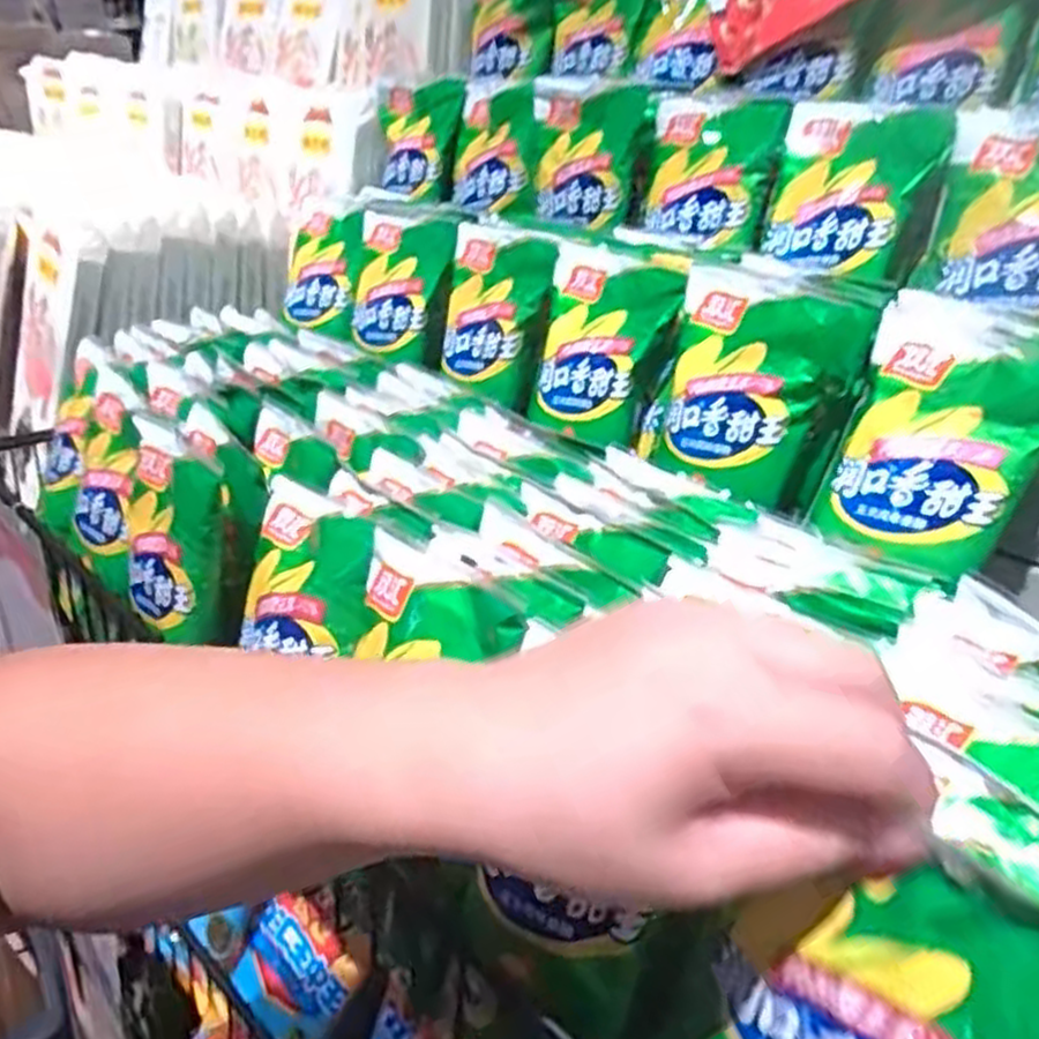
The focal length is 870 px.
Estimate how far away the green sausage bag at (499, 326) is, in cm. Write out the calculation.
Edge pixels: (510, 225), (481, 395)
Physical span: about 13.0 cm
Span in the image = sqrt((510 - 481)^2 + (395 - 225)^2) = 172 px
Depth = focal length * physical span / span in the image = 870 * 13.0 / 172 = 65.8 cm
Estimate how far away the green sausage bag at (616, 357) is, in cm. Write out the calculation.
Edge pixels: (626, 254), (575, 439)
Physical span: about 13.3 cm
Span in the image = sqrt((626 - 575)^2 + (439 - 254)^2) = 192 px
Depth = focal length * physical span / span in the image = 870 * 13.3 / 192 = 60.3 cm
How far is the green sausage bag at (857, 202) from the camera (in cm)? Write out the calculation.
Edge pixels: (878, 105), (834, 275)
Physical span: about 11.4 cm
Span in the image = sqrt((878 - 834)^2 + (275 - 105)^2) = 176 px
Depth = focal length * physical span / span in the image = 870 * 11.4 / 176 = 56.4 cm
